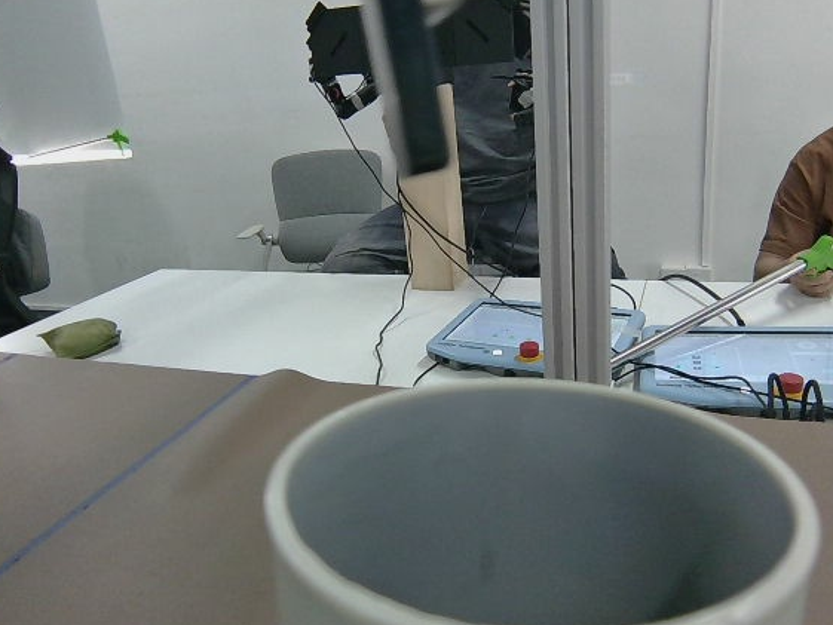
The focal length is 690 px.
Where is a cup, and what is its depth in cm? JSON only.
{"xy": [532, 517], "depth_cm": 15.0}
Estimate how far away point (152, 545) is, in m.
0.55
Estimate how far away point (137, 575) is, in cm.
51.4
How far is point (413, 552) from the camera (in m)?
0.15
